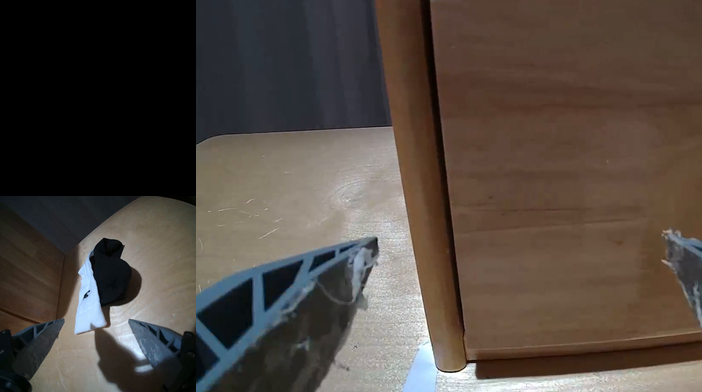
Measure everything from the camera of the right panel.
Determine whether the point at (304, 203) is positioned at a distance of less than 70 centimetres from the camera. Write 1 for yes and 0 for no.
1

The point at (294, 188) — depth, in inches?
~15.2 inches.

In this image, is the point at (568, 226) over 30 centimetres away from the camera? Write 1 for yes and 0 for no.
0

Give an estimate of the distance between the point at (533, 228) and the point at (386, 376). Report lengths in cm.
~10.1 centimetres.

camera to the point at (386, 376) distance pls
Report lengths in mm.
~194 millimetres.

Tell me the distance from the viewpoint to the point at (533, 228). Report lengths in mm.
~147 millimetres.

